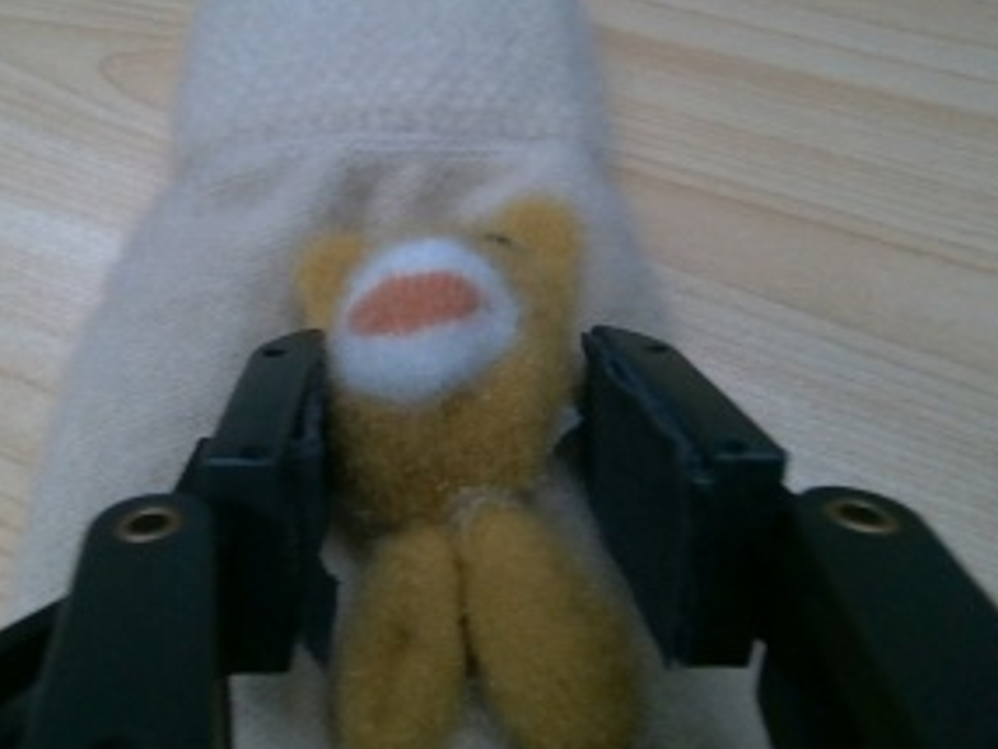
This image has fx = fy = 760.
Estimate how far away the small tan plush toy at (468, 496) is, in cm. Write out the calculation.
True size ≈ 5.0 cm
Edges: (447, 231), (486, 702)
Size in the image = sqrt((486 - 447)^2 + (702 - 231)^2) = 473 px
Depth = focal length * true size / size in the image = 760 * 5.0 / 473 = 8.0 cm
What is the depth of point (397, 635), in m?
0.077
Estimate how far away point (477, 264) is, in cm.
8.5
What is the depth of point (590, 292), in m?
0.101
